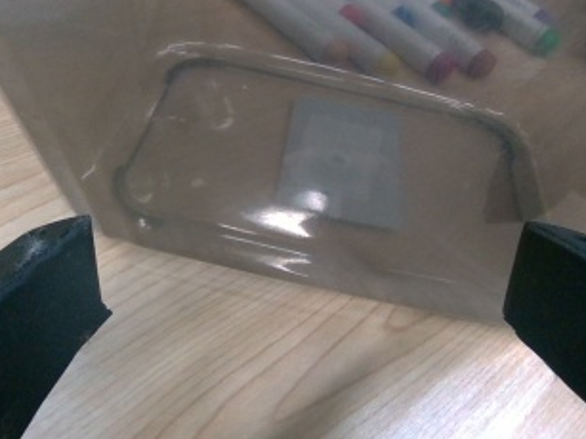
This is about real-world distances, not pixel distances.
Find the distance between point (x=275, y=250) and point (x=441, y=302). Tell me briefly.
It's about 0.066 meters.
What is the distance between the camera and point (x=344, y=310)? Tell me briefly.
Approximately 0.152 meters.
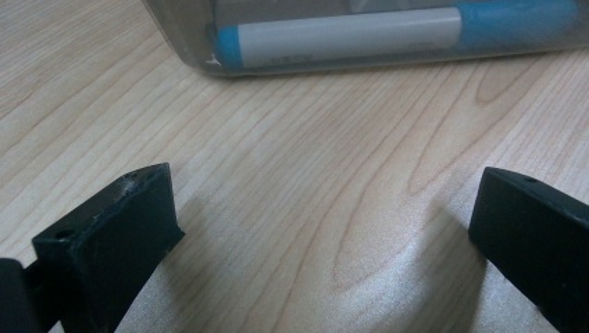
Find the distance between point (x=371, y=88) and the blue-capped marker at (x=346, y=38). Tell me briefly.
It's about 0.023 meters.
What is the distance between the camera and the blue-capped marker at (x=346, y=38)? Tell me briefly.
Approximately 0.110 meters.
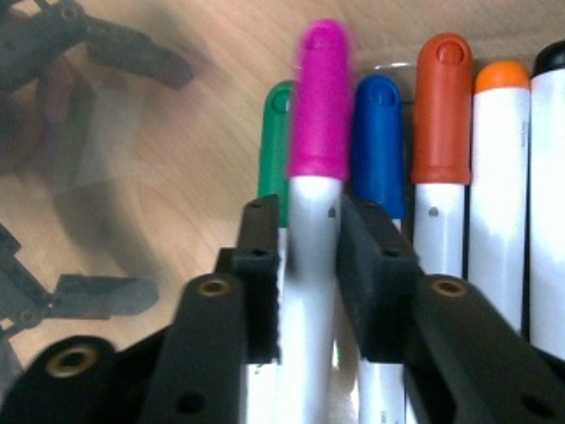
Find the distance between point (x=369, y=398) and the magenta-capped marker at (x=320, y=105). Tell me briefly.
It's about 0.079 meters.
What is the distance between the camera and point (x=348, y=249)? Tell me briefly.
Approximately 0.090 meters.
